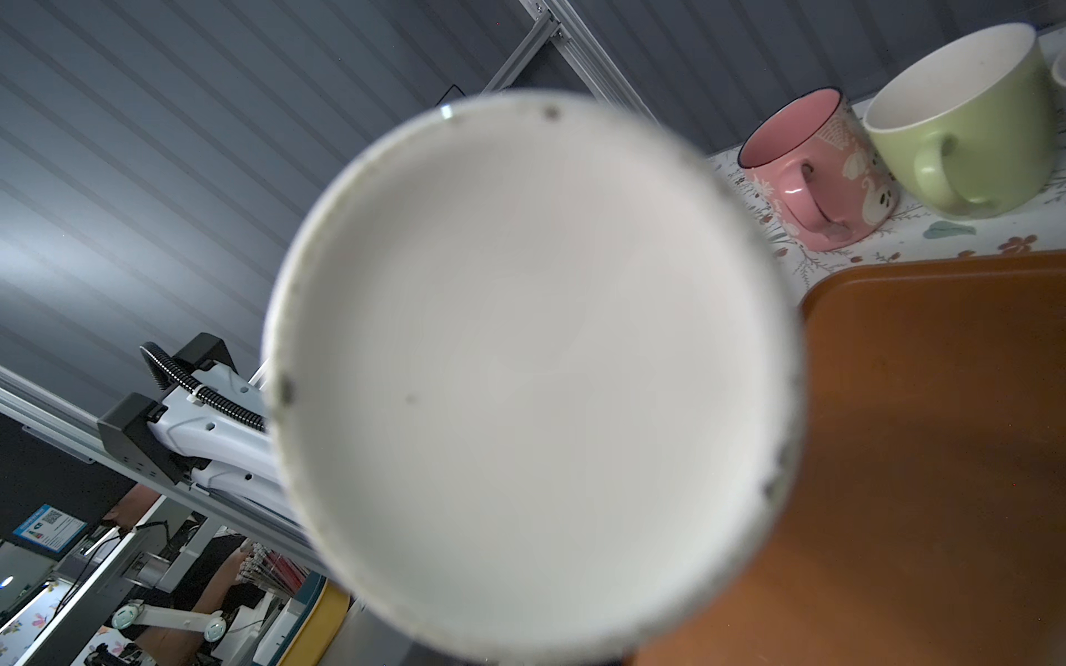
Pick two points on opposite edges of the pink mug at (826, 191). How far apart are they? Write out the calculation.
True size ≈ 13.9 cm
Edge pixels: (779, 110), (856, 241)
Size in pixels = √((856 − 779)² + (241 − 110)²) = 152 px
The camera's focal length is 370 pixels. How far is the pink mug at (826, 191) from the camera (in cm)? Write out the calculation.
Depth = focal length × true size / size in pixels = 370 × 13.9 / 152 = 33.8 cm
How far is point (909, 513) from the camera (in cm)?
21.8
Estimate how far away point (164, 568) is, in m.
0.69
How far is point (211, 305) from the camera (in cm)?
61.8
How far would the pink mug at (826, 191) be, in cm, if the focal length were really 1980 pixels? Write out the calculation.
Depth = focal length × true size / size in pixels = 1980 × 13.9 / 152 = 181.1 cm
